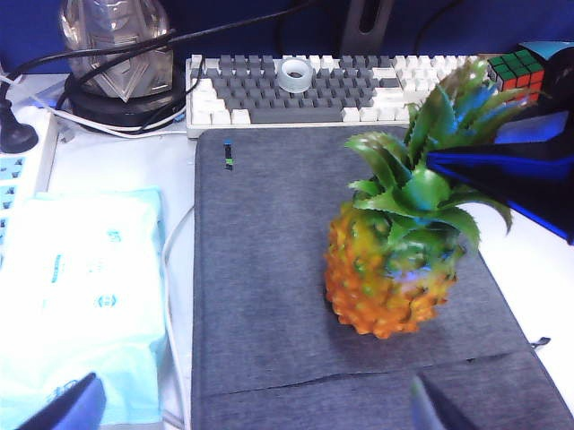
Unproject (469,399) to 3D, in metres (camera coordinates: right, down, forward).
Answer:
(0.130, 0.136, 0.304)

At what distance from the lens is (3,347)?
264 millimetres

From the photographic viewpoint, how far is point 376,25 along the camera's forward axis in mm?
578

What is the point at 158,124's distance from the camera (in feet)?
1.677

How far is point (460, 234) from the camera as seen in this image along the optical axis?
0.261 metres

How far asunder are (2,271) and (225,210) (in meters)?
0.186

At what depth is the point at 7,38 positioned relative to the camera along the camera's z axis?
20.84 inches

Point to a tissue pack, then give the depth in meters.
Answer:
(80, 288), 0.302 meters

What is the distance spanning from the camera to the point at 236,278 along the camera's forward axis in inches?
13.87

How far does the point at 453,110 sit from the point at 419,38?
1.585ft

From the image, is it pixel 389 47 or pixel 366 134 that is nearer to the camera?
pixel 366 134

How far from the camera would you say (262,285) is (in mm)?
350

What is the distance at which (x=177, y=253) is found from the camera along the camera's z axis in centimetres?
39.4

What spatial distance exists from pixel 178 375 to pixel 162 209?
7.13 inches

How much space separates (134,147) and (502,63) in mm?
522

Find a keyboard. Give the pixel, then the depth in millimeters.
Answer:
[314, 85], 543 millimeters

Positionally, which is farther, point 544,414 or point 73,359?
point 544,414

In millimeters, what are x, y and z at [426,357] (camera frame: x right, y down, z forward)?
(104, 112, 323)

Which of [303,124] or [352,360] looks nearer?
[352,360]
